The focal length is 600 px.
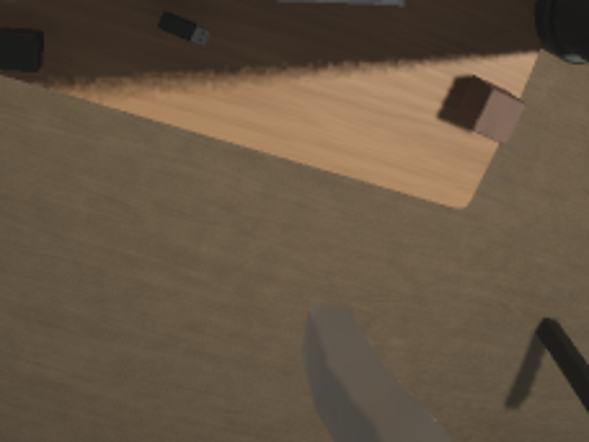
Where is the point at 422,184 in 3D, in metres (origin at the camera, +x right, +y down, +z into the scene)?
(0.118, -0.030, 0.550)

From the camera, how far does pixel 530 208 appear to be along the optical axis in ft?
5.564

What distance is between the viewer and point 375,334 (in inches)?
71.94

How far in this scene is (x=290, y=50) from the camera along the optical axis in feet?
1.525

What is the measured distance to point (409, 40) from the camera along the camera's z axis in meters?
0.478

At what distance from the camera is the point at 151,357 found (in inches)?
68.42

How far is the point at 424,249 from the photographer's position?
169.4cm

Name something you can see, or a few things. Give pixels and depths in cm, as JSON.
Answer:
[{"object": "cube", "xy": [489, 109], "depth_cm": 48.0}, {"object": "charger", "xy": [14, 50], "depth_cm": 40.0}, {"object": "USB stick", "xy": [184, 29], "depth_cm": 43.2}]

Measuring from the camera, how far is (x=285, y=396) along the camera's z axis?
190.6 cm

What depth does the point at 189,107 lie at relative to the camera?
0.474m
